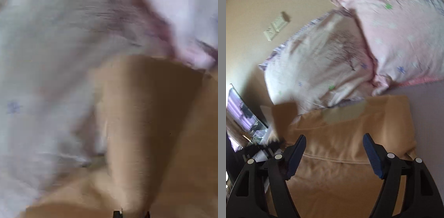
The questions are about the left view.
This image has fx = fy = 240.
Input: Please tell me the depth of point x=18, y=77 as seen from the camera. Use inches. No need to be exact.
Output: 12 inches
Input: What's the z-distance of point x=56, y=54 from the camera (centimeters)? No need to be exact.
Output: 30 centimeters
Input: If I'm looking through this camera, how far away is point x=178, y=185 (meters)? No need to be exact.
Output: 0.19 meters
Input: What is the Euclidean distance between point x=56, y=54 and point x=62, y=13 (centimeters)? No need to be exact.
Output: 6 centimeters
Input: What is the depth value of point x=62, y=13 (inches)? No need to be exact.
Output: 12 inches
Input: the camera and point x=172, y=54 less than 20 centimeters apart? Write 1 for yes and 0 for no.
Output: 0
